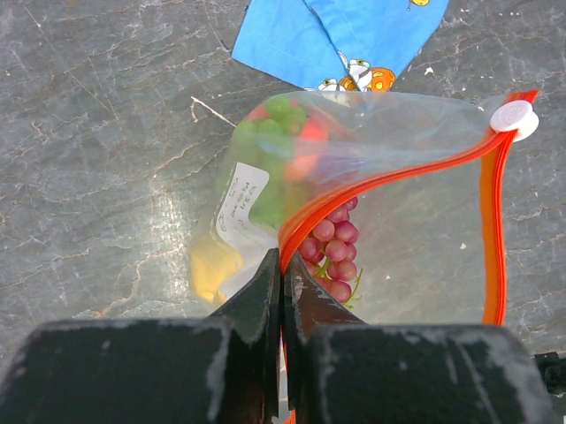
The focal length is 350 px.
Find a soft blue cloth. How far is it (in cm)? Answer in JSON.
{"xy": [307, 43], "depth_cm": 35.0}
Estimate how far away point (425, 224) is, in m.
0.391
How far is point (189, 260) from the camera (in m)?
0.357
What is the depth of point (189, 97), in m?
0.342
